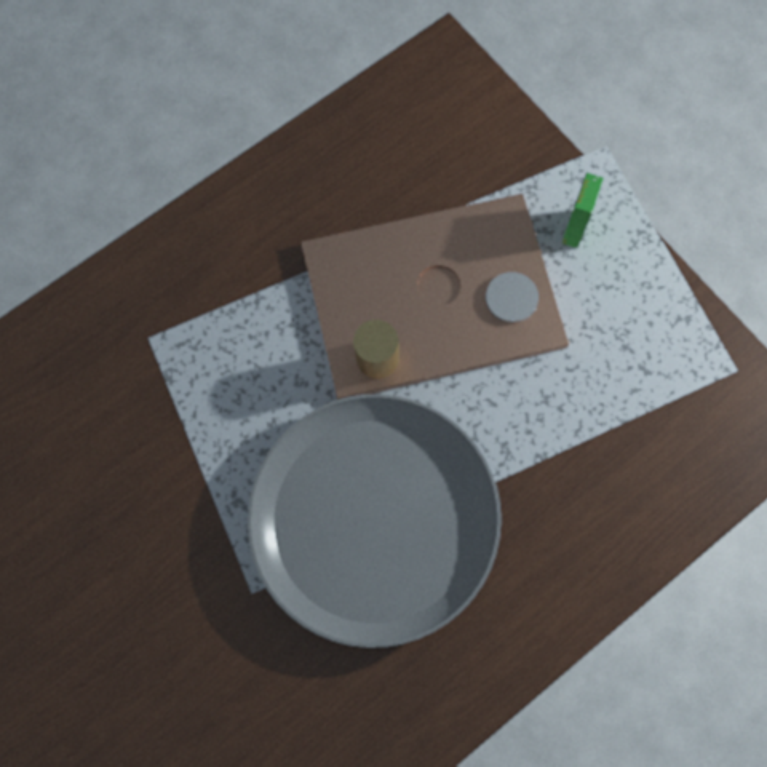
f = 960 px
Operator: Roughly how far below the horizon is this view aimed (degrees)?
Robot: ~74°
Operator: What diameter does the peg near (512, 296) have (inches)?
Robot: ~1.8 in
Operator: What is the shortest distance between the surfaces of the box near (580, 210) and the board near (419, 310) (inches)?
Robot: ~0.9 in
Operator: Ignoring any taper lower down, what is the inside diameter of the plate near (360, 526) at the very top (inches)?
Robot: ~7.8 in
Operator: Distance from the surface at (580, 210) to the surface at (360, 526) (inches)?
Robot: ~12.5 in
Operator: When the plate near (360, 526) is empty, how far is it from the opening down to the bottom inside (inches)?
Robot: ~0.7 in
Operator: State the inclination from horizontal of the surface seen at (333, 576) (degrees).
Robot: ~0°
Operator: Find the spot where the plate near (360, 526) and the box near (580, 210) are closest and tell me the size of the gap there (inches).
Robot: ~7.7 in
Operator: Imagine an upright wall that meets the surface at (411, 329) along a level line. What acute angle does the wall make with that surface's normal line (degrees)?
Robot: ~0°
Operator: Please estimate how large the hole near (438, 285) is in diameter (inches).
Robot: ~1.5 in
